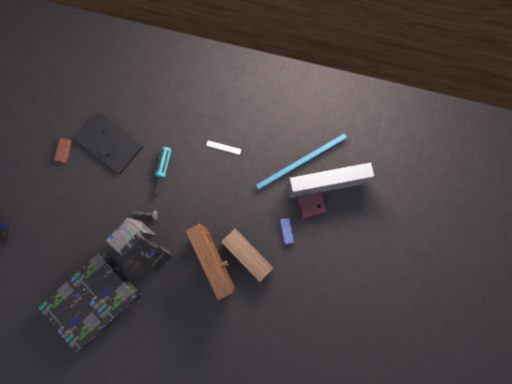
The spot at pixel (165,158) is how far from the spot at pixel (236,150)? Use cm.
18.5 cm
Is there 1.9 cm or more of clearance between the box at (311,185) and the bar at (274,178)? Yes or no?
yes
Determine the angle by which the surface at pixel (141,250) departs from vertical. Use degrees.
28°
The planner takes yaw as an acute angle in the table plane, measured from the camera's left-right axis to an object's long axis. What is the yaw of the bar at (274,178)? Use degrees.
31°
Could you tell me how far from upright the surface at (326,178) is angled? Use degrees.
90°
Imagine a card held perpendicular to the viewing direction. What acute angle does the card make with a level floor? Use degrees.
9°
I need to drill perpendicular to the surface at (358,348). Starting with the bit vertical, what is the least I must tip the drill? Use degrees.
0°
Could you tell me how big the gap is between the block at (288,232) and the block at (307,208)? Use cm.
3.5 cm
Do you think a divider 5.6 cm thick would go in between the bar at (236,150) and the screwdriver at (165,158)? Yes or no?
yes
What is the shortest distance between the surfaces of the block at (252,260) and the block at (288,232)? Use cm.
6.2 cm
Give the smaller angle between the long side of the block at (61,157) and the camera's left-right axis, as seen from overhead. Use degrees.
81°
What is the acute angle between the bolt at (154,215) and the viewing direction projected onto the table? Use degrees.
86°
